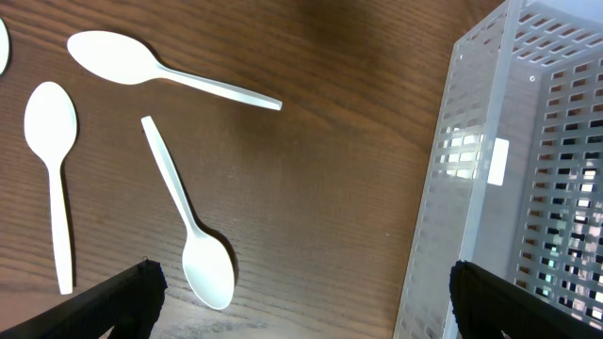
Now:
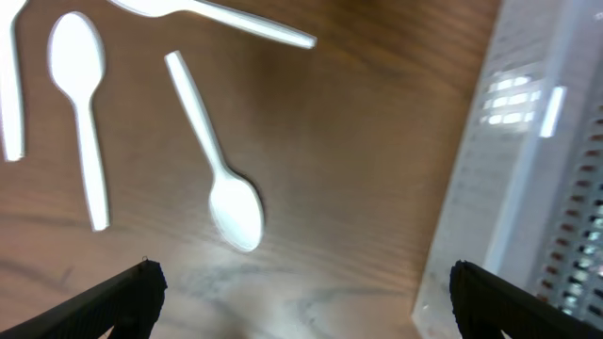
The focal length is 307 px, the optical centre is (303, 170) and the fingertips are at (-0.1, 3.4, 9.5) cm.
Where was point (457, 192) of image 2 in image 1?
[421, 240]
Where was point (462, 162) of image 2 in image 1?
[423, 211]
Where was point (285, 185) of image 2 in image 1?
[255, 240]
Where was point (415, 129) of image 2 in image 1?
[379, 182]
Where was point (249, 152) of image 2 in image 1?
[220, 210]
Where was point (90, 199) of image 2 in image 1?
[57, 261]
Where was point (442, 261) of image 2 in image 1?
[412, 306]
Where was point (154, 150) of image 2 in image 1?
[125, 210]
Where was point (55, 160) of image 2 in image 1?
[23, 222]
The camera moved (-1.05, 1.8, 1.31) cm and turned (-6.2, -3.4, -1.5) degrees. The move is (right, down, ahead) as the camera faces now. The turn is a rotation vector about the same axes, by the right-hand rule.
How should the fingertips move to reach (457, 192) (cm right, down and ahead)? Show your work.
In image 1: (421, 240)
Lens distortion: small
Without the rotation = (421, 240) rotated by (6.2, 3.4, 1.5) degrees = (438, 210)
Shift in x = 438 - 457 = -19 px
Pixels from centre = 438 - 303 = 135 px
Depth = (focal length · move right - pixels from centre · move ahead) / shift = (307 · (-1.05) - 135 · 1.31) / (-19) = (-322.35 - 176.85) / (-19) = -499.2 / (-19) = 26.3 cm
Right of the camera = (x - centre x) · depth / focal length = (457 - 303) · 26.3 / 307 = 13.2 cm
Down from the camera = (y - centre y) · depth / focal length = (192 - 170) · 26.3 / 307 = 1.9 cm
Offset = (right, down, depth) - fingertips = (13.2, 1.9, 26.3) - (-0.1, 3.4, 9.5) = (13.3, -1.5, 16.8) cm
If I closed now, would that point be between the fingertips? no
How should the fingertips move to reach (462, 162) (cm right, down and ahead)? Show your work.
In image 1: (423, 211)
Lens distortion: small
Without the rotation = (423, 211) rotated by (6.2, 3.4, 1.5) degrees = (443, 182)
Shift in y = 182 - 162 = 20 px
Pixels from centre = 182 - 170 = 12 px
Depth = (focal length · move down - pixels from centre · move ahead) / shift = (307 · 1.8 - 12 · 1.31) / 20 = (552.6 - 15.72) / 20 = 536.88 / 20 = 26.8 cm
Right of the camera = (x - centre x) · depth / focal length = (462 - 303) · 26.8 / 307 = 13.9 cm
Down from the camera = (y - centre y) · depth / focal length = (162 - 170) · 26.8 / 307 = -0.7 cm
Offset = (right, down, depth) - fingertips = (13.9, -0.7, 26.8) - (-0.1, 3.4, 9.5) = (14.0, -4.1, 17.3) cm
If I closed now, would that point be between the fingertips? no
